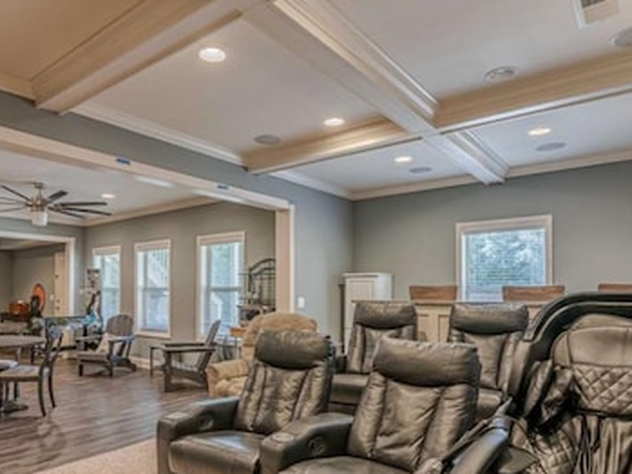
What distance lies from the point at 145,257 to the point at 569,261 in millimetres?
6745

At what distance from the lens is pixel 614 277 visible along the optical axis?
584 centimetres

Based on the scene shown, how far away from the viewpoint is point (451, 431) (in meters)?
2.36

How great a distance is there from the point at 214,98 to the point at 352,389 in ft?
8.39

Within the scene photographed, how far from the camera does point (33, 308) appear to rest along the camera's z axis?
34.5 ft

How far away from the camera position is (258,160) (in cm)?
546

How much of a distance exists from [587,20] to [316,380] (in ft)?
8.79

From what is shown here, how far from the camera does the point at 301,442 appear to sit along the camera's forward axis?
2.38 meters

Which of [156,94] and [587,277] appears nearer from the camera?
[156,94]

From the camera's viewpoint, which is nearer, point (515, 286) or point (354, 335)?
point (354, 335)

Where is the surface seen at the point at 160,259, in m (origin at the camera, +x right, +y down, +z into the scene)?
(-2.96, 0.44, 8.54)

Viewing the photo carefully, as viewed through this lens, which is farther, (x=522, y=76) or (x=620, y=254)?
(x=620, y=254)

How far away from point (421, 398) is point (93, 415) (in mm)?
4032

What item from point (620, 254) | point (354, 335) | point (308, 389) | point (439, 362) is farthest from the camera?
point (620, 254)

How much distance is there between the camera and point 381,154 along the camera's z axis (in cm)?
548

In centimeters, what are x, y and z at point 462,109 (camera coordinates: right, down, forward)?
(115, -102, 425)

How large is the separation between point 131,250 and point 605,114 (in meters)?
7.52

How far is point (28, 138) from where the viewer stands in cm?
334

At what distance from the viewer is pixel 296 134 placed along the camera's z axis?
194 inches

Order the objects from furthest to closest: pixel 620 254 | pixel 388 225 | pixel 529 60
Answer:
pixel 388 225 → pixel 620 254 → pixel 529 60

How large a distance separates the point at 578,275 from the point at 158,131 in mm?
4994

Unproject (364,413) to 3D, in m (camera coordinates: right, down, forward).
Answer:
(0.25, 0.98, 2.58)

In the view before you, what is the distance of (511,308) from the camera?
386 centimetres
